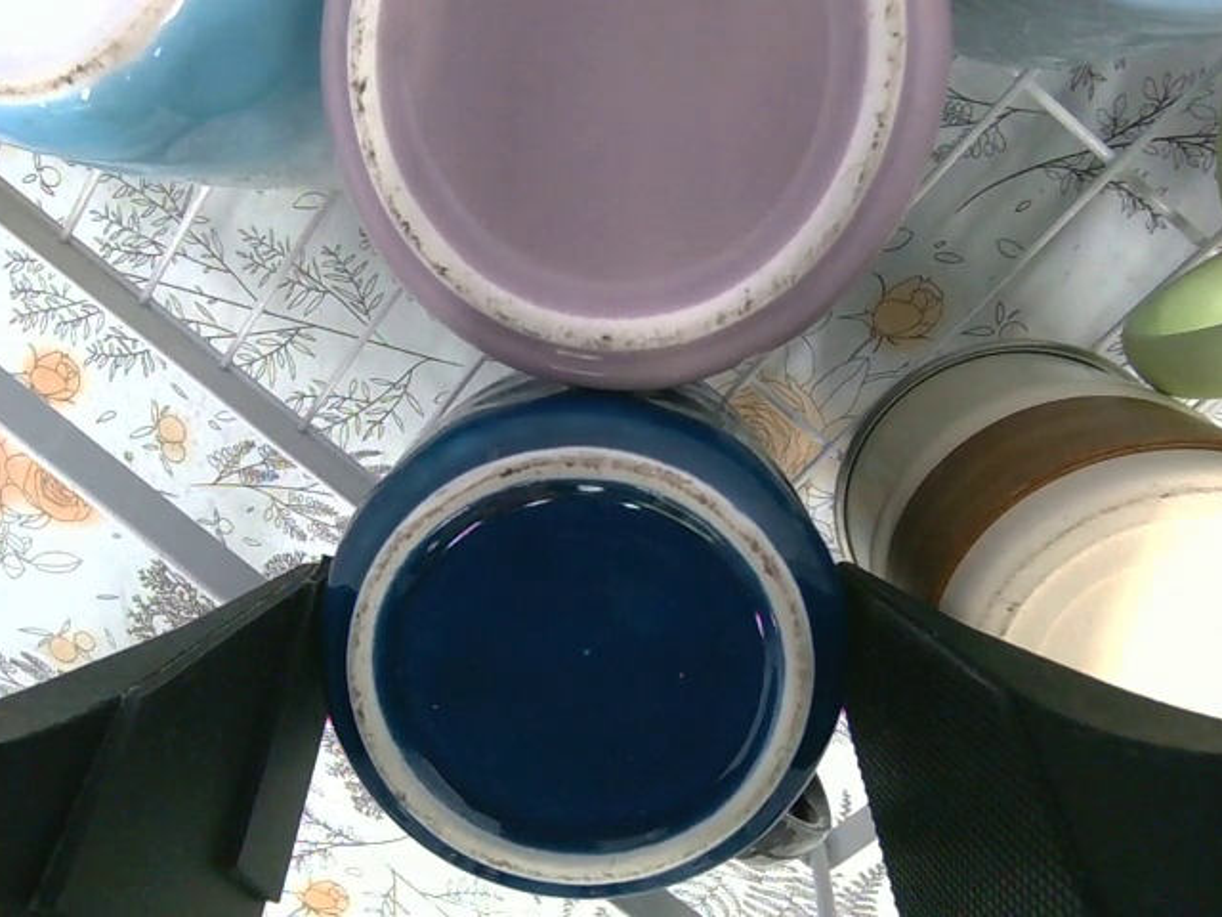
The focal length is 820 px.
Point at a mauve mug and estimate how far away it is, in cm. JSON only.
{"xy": [636, 163], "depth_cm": 10.4}
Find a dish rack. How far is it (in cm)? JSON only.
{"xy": [125, 247], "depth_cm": 25.9}
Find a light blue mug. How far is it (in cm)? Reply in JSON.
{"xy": [140, 86], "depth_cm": 11.2}
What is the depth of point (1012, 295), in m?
0.223
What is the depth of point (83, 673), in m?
0.094
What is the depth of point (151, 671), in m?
0.090
